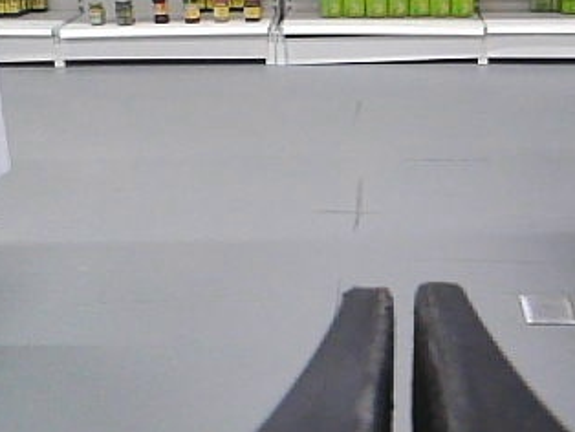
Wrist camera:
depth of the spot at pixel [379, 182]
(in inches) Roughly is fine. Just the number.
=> 106
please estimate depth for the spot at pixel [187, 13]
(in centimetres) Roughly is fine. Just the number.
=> 399
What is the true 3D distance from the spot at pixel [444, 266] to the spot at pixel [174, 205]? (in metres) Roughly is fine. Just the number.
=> 0.81
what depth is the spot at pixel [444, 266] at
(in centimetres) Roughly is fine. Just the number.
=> 218
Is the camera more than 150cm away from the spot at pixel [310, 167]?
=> yes
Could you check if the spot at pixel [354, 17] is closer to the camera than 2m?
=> no
